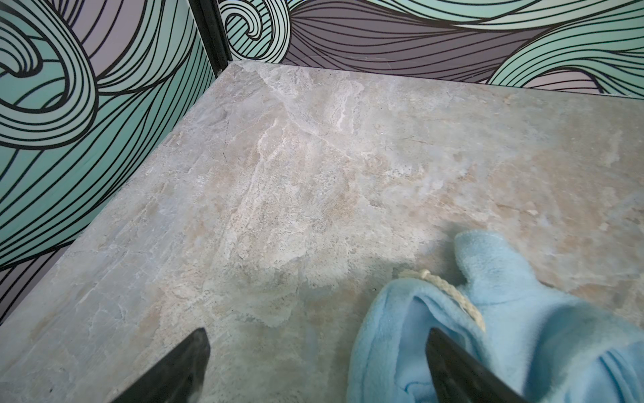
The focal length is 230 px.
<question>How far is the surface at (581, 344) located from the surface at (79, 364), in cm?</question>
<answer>roughly 30.8 centimetres</answer>
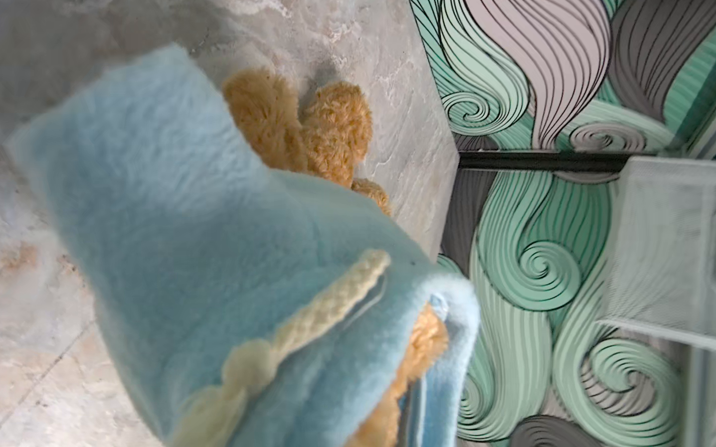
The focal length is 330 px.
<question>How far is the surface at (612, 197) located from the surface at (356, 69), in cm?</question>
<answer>roughly 64.0 centimetres</answer>
